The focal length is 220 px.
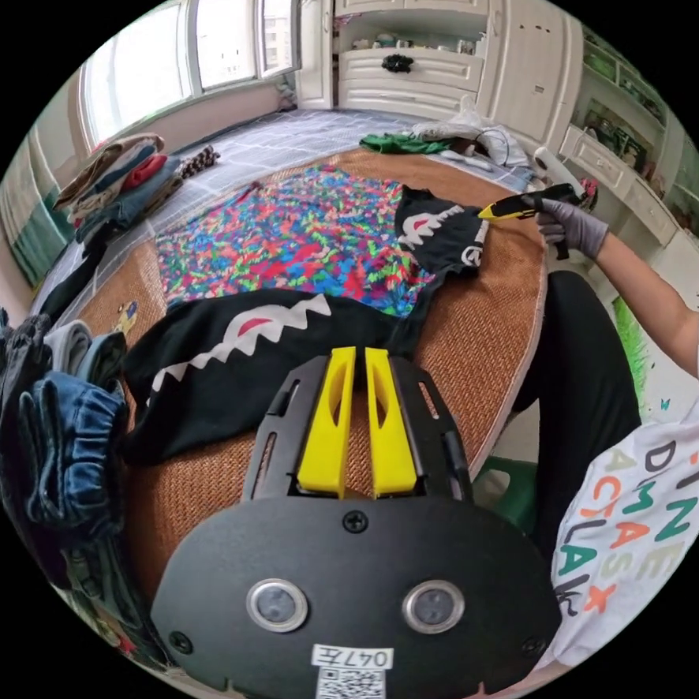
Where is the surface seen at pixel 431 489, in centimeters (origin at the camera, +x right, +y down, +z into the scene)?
(2.5, 4.4, 5.9)

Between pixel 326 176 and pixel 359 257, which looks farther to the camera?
pixel 326 176

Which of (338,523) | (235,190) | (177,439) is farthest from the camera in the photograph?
(235,190)

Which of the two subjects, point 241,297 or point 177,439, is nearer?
point 177,439

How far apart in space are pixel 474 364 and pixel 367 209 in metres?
0.457

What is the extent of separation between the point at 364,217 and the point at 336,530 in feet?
1.850

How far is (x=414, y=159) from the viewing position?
794 millimetres

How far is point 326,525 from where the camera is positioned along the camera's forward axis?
46mm

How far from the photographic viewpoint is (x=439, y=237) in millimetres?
427

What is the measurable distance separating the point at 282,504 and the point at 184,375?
305 mm

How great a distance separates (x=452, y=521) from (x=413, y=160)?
1.209m

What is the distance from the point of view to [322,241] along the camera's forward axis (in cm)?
41.8

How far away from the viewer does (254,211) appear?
1.695 ft

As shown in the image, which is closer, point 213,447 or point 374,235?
point 213,447

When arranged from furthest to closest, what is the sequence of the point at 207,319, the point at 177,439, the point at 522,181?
1. the point at 522,181
2. the point at 207,319
3. the point at 177,439

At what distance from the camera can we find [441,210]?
0.500 metres

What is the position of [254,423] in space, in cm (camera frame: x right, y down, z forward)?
(-11.5, 8.8, 24.7)

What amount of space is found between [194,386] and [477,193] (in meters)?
1.020

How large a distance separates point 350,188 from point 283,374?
0.607 m

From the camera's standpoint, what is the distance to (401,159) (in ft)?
2.563

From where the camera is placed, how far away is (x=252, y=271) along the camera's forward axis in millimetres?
381

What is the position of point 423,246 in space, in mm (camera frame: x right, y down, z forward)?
(149, -210, 410)

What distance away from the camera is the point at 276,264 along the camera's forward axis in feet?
1.269
